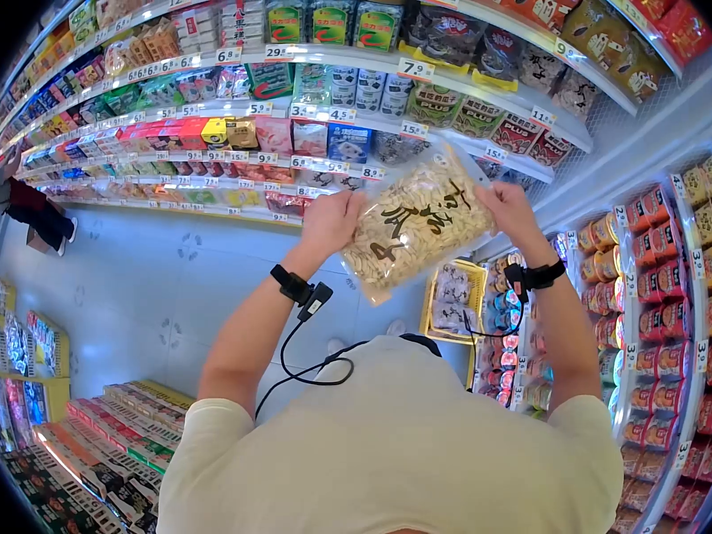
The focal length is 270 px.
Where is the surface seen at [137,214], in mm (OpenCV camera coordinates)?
(-1755, -430, 1642)

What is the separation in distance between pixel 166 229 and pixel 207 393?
1.911 metres

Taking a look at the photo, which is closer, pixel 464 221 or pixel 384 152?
pixel 464 221

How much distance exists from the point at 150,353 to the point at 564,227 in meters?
2.640

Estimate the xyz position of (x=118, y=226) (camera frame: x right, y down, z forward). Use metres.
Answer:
(-1.984, -0.349, 1.618)

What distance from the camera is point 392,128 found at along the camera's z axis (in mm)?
876

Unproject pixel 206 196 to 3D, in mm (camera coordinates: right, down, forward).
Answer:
(-931, -437, 1477)

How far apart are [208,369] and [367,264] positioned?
0.297 m

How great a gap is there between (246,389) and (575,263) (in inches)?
50.52

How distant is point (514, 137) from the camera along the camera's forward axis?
2.614 ft

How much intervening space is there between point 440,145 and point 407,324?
1.374m

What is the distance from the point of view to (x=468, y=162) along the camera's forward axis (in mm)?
427

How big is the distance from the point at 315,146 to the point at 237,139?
0.332 meters

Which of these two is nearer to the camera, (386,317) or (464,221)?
(464,221)

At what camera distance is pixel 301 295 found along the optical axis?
0.430 metres

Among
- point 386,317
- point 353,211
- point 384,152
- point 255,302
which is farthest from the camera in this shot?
point 386,317

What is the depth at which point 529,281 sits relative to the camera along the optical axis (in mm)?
396

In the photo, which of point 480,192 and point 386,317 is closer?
point 480,192

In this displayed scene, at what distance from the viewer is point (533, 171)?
895mm

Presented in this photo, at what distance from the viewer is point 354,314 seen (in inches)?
63.56

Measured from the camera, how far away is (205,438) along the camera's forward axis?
8.46 inches

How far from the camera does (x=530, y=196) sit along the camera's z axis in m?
1.025

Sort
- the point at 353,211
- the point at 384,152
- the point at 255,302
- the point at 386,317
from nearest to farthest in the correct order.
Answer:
the point at 255,302 → the point at 353,211 → the point at 384,152 → the point at 386,317
